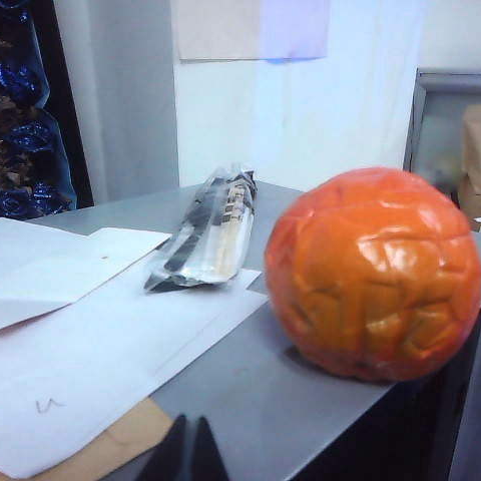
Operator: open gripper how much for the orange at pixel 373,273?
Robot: Just about 0.070 metres.
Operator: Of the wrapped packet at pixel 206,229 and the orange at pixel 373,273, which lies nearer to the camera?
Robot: The orange is nearer the lens.
